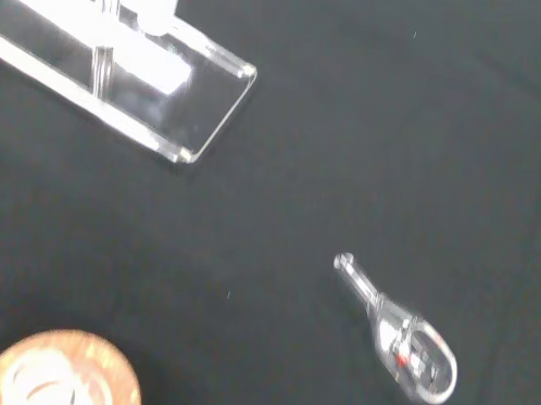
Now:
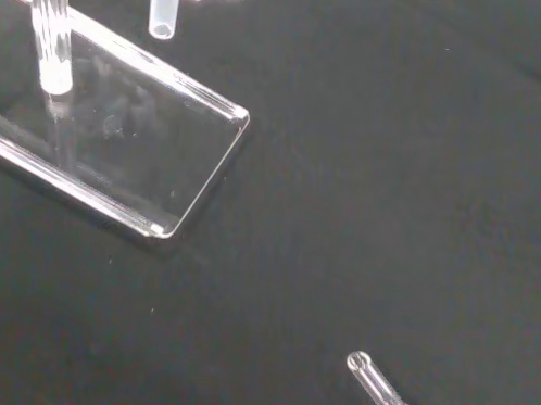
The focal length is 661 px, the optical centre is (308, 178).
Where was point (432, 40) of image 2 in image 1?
[405, 24]
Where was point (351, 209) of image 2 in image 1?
[338, 150]
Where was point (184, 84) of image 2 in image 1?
[204, 46]
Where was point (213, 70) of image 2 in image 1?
[226, 37]
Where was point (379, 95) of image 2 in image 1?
[361, 64]
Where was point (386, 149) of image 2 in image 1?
[366, 106]
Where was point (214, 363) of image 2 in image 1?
[229, 256]
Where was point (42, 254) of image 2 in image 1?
[94, 168]
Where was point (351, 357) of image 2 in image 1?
[337, 258]
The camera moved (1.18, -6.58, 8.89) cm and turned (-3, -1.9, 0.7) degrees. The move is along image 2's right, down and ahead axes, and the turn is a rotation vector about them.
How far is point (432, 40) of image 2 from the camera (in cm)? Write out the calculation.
Same point in image 1: (405, 24)
Lens distortion: small
Without the rotation = (405, 24) rotated by (3, 1.9, -0.7) degrees = (427, -15)
Shift in y = -15 − 40 = -55 px
Pixels from centre = -15 − 178 = -193 px
Depth = (focal length × move down − pixels from centre × move ahead) ÷ shift = (661 × (-6.58) − (-193) × 8.89) ÷ (-55) = (-4349.38 − (-1715.77)) ÷ (-55) = -2633.61 ÷ (-55) = 47.9 cm
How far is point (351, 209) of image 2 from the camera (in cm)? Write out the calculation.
Same point in image 1: (338, 150)
Lens distortion: small
Without the rotation = (338, 150) rotated by (3, 1.9, -0.7) degrees = (360, 115)
Shift in y = 115 − 209 = -94 px
Pixels from centre = 115 − 178 = -63 px
Depth = (focal length × move down − pixels from centre × move ahead) ÷ shift = (661 × (-6.58) − (-63) × 8.89) ÷ (-94) = (-4349.38 − (-560.07)) ÷ (-94) = -3789.31 ÷ (-94) = 40.3 cm
